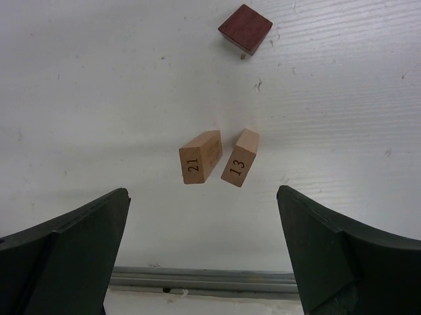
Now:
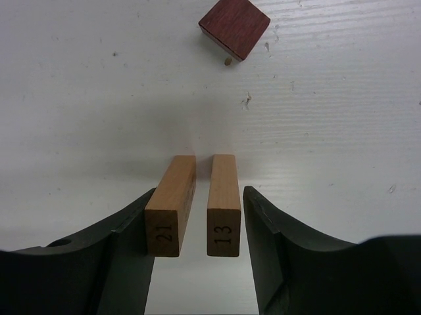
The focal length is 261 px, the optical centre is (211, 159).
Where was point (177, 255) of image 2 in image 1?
[203, 181]
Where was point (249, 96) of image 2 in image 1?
[260, 81]
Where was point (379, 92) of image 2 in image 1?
[366, 71]
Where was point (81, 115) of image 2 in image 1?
[139, 103]
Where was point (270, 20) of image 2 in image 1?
[272, 23]
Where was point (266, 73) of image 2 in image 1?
[272, 62]
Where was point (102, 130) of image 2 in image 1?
[154, 114]
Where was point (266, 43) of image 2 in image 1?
[271, 41]
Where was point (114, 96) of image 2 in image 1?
[162, 87]
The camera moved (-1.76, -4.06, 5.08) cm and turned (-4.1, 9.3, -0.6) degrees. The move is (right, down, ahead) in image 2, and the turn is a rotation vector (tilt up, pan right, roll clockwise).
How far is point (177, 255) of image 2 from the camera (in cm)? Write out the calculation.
Match in image 1: (203, 181)
Lens distortion: small
Without the rotation = (203, 181) rotated by (4.1, -9.3, 0.6) degrees = (160, 162)
Parallax in y = 162 - 255 = -93 px
Pixels from centre = 162 - 159 = 3 px
Depth = (focal length * move down - pixels from centre * move ahead) / parallax = (261 * (-4.06) - 3 * 5.08) / (-93) = (-1059.66 - 15.24) / (-93) = -1074.9 / (-93) = 11.6 cm
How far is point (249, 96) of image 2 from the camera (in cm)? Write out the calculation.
Match in image 1: (260, 81)
Lens distortion: small
Without the rotation = (260, 81) rotated by (4.1, -9.3, 0.6) degrees = (219, 62)
Parallax in y = 62 - 96 = -34 px
Pixels from centre = 62 - 159 = -97 px
Depth = (focal length * move down - pixels from centre * move ahead) / parallax = (261 * (-4.06) - (-97) * 5.08) / (-34) = (-1059.66 - (-492.76)) / (-34) = -566.9 / (-34) = 16.7 cm
